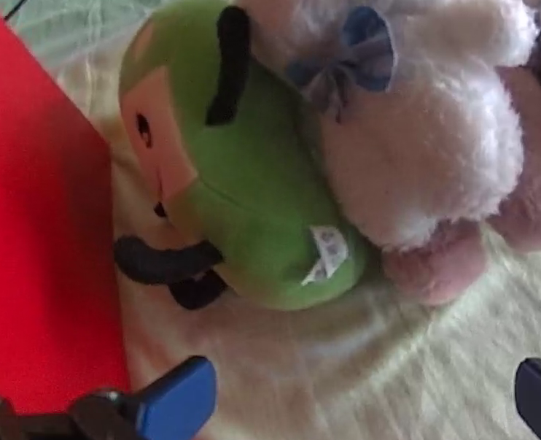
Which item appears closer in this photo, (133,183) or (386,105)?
(386,105)

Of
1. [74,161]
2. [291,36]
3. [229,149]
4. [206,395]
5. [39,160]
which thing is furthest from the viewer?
[74,161]

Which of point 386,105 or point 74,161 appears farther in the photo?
point 74,161

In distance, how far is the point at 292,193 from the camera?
17.4 cm

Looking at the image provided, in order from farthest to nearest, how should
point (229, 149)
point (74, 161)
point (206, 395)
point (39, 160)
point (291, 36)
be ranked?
point (74, 161)
point (39, 160)
point (229, 149)
point (291, 36)
point (206, 395)

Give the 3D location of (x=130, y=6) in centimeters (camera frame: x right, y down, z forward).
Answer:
(-9.4, -13.4, 32.3)

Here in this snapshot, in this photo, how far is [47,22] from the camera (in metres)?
0.347

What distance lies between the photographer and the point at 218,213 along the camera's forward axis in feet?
0.576

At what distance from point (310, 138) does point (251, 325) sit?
0.249 ft

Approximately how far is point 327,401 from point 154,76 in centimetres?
12.9

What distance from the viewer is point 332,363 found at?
19.0 centimetres

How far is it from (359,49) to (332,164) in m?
0.039

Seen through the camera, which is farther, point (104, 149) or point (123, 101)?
point (104, 149)

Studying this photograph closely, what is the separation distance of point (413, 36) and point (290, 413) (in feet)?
0.435

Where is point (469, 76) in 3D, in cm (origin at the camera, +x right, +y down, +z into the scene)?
(5.2, -3.9, 13.5)

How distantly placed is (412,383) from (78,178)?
0.160 m

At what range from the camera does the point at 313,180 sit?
0.578 feet

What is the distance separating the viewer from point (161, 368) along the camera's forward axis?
0.684 ft

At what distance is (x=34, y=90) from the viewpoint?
0.670 ft

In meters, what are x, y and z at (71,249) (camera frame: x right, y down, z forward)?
(-0.080, 0.011, 0.206)

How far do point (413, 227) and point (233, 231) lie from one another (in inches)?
2.24

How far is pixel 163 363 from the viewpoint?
0.209 metres

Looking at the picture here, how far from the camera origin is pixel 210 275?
0.685 ft
